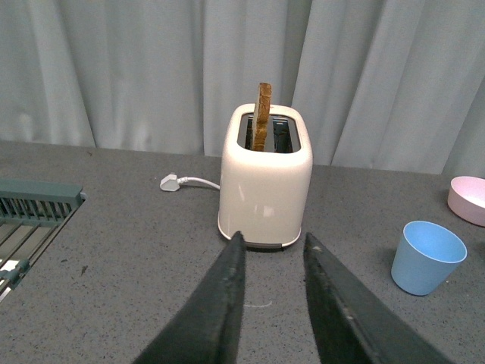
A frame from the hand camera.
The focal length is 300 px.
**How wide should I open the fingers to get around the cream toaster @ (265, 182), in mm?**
122 millimeters

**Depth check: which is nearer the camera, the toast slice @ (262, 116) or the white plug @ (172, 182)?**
the toast slice

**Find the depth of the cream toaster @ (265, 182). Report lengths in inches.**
15.9 inches

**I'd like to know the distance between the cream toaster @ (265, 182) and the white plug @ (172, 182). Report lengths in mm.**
252 millimeters

